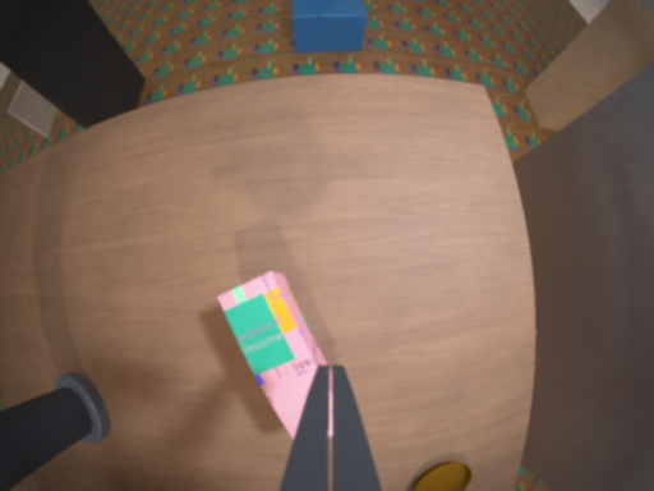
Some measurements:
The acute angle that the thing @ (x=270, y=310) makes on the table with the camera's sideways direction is 64 deg.
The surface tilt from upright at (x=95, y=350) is 90 deg.
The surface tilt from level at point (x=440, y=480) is 0 deg.
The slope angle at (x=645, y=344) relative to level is 90 deg.
